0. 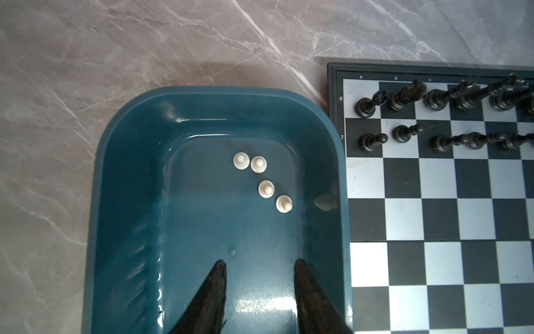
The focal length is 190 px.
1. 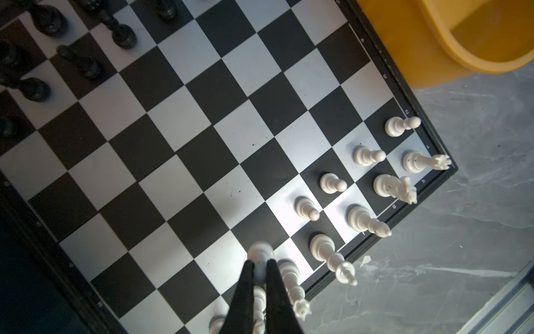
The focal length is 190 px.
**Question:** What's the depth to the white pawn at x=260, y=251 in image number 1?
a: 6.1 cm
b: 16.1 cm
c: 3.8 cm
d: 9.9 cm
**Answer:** d

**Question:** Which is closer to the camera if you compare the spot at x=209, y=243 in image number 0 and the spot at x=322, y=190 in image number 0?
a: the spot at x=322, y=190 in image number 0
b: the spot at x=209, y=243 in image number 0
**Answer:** a

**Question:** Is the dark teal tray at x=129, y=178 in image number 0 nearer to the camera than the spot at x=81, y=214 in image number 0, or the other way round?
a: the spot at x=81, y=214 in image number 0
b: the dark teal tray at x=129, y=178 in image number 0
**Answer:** b

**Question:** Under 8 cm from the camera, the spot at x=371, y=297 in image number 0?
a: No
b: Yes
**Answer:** a

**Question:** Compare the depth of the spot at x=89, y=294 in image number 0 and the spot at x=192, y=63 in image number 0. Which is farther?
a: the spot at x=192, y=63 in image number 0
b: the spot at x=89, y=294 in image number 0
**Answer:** a

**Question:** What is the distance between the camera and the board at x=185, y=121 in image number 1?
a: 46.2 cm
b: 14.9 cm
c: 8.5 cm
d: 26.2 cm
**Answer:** b

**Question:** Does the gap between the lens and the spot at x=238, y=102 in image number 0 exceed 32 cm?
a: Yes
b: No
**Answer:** b

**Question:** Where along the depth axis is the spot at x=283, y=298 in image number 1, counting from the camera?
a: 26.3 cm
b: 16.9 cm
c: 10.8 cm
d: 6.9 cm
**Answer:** d

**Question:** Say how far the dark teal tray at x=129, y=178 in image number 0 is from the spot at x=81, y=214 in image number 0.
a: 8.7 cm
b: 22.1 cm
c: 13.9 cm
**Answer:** a

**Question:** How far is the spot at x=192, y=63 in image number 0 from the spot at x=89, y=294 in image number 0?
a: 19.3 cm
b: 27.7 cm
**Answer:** a

